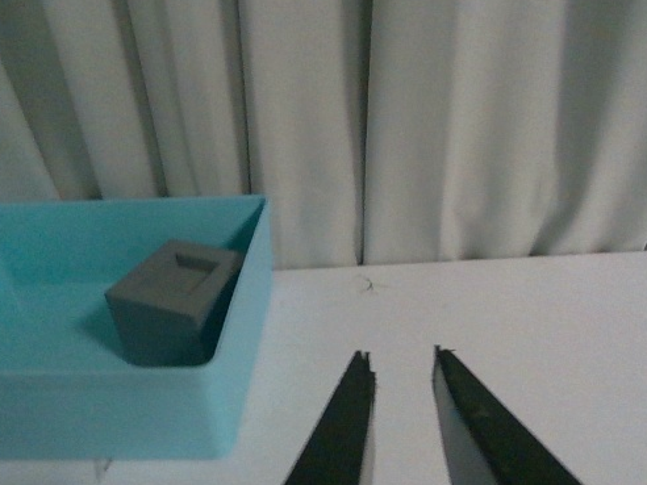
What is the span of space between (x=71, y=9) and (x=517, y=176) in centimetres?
43.7

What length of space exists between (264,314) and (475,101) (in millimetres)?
286

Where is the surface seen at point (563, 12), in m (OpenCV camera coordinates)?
(0.210, -0.201, 0.449)

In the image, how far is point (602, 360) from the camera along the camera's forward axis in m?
0.456

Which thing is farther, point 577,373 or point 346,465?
point 577,373

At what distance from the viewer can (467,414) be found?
7.7cm

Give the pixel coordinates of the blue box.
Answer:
(75, 417)

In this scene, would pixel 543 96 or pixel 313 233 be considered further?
pixel 313 233

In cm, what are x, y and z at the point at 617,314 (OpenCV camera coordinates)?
(29.0, 7.1, 50.5)

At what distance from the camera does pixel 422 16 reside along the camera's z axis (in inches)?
16.83

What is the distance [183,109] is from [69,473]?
0.310m

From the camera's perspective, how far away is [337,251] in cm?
58.7

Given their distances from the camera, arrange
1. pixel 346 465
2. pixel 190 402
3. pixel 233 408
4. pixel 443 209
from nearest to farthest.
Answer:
pixel 346 465 → pixel 190 402 → pixel 233 408 → pixel 443 209

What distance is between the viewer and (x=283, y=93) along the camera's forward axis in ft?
1.546

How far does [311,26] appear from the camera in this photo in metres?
0.445

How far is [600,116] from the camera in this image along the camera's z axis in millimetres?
492

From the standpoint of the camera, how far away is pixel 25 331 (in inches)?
20.83

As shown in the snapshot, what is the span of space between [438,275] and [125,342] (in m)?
0.325
